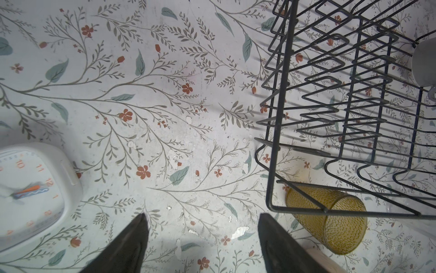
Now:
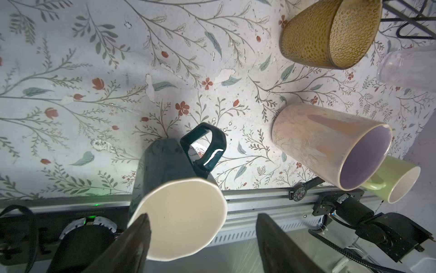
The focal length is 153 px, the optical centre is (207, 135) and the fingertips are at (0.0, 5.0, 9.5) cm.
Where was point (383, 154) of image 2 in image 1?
out of view
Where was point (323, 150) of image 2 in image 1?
out of view
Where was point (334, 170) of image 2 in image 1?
out of view
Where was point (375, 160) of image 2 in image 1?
out of view
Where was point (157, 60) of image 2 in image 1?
[186, 227]
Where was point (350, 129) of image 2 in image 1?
out of view
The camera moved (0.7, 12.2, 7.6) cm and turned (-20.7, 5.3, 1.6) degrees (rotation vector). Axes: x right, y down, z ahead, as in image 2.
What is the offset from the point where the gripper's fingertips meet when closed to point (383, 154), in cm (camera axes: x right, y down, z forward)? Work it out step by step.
Same point in image 1: out of view, so can't triangulate
Depth by eye ≈ 19.0 cm
Right of the camera ≈ 22.0 cm
Down from the camera ≈ 2.2 cm
Offset = (right, down, depth) − fingertips = (22.0, 2.2, 19.0) − (0.0, 5.0, 9.5) = (22.0, -2.8, 9.5) cm
Between the fingers? no
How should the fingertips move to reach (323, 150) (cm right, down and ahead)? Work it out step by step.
Same point in image 1: out of view, so can't triangulate
Depth by eye ≈ 18.5 cm
Right of the camera = (x − centre x) × depth / focal length = (323 − 207) × 18.5 / 153 = 14.0 cm
Down from the camera = (y − centre y) × depth / focal length = (150 − 135) × 18.5 / 153 = 1.8 cm
Offset = (right, down, depth) − fingertips = (14.0, 1.8, 18.5) − (0.0, 5.0, 9.5) = (14.0, -3.2, 9.0) cm
Between the fingers? no
